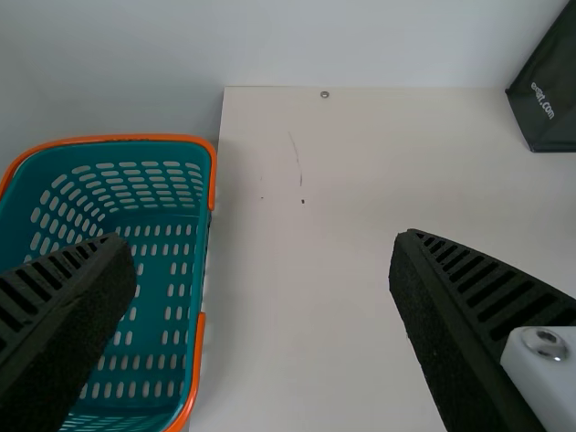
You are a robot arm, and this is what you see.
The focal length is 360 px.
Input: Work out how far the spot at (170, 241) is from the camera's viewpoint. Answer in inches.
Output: 24.8 inches
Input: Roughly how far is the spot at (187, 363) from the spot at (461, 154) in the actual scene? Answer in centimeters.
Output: 47.5 centimeters
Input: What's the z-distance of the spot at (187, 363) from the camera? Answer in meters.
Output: 0.341 meters
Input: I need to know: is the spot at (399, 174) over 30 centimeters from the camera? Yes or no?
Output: yes
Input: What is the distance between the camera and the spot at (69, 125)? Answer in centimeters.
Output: 70.1 centimeters
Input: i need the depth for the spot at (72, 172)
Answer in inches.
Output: 20.6 inches
